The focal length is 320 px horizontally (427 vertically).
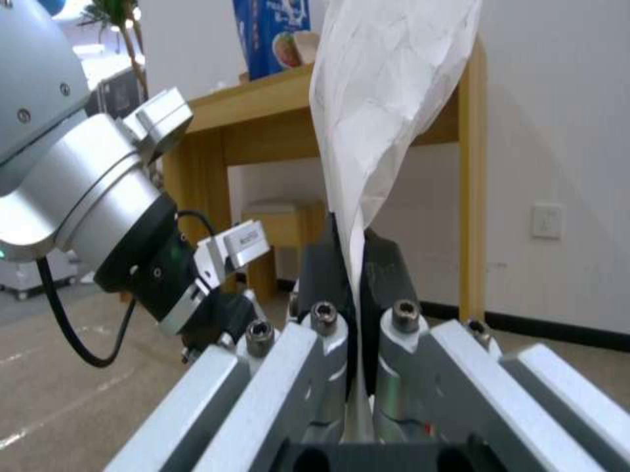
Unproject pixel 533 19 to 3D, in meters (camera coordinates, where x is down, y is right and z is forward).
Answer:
(-0.552, 0.743, 1.083)

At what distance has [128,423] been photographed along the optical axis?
96.6 cm

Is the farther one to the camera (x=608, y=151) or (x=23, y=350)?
(x=23, y=350)

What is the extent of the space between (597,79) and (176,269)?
52.49 inches

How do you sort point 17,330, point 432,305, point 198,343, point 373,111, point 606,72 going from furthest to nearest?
point 17,330
point 432,305
point 606,72
point 198,343
point 373,111

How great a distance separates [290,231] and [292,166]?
1.140 feet

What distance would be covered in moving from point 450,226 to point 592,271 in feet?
1.527

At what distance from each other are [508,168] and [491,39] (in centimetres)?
35.6

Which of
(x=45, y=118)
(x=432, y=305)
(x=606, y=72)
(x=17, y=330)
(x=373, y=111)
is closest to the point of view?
(x=373, y=111)

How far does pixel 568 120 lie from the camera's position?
3.509ft

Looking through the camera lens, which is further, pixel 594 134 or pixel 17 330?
pixel 17 330

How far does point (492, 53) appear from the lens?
115.7 centimetres

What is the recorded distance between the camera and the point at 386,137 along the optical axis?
0.110m

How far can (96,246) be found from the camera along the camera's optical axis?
214 mm

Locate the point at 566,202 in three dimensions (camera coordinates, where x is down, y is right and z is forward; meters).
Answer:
(-0.088, 0.871, 1.099)

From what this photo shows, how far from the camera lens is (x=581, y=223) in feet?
3.558

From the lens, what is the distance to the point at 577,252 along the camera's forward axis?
109.9 cm

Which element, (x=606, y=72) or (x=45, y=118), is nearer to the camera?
(x=45, y=118)

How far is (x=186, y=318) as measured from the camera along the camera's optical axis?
0.240m

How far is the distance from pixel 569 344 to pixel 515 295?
198 mm

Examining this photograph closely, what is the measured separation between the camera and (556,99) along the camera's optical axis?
42.50 inches

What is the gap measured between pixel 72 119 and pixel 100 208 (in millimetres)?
52

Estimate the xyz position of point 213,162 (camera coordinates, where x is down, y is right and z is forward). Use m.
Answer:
(-0.309, -0.561, 1.783)
